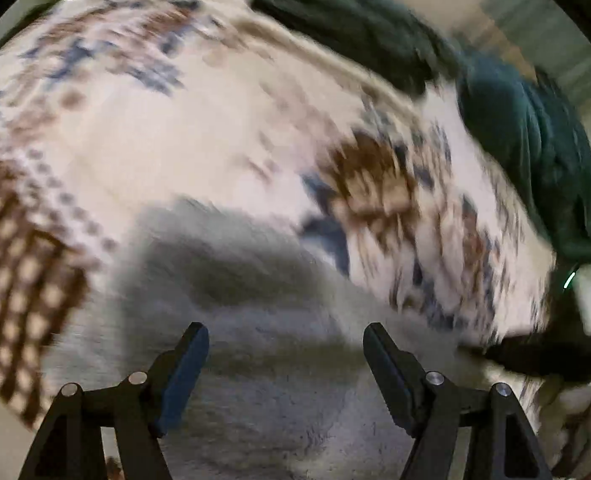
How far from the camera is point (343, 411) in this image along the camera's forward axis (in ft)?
0.618

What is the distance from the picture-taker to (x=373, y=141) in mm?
302

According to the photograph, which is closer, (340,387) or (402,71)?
(340,387)

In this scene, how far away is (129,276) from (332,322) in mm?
165

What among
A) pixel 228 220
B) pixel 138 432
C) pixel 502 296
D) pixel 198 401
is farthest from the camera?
pixel 502 296

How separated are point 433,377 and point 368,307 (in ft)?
0.524

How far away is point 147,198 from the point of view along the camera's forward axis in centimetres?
17.7

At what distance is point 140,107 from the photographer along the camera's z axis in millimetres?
195

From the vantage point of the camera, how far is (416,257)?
0.276 metres

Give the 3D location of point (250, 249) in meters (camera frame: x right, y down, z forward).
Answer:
(-0.035, 0.007, 0.199)

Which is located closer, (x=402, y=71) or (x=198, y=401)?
(x=198, y=401)

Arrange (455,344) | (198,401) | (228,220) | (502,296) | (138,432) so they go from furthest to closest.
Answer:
(502,296) → (455,344) → (228,220) → (198,401) → (138,432)

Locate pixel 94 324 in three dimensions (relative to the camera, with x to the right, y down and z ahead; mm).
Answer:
(-144, 58, 136)

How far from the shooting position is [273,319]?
0.191m

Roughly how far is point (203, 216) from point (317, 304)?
115 mm

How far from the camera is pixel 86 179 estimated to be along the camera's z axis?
0.158m

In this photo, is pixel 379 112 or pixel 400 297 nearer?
pixel 400 297

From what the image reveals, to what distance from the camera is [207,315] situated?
17.2cm

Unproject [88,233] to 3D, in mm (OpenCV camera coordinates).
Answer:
(-157, -8, 151)

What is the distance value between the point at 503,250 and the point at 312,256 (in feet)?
1.499

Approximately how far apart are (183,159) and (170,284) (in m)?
0.104

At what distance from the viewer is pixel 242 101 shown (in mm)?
241

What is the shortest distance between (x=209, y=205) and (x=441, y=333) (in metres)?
0.290
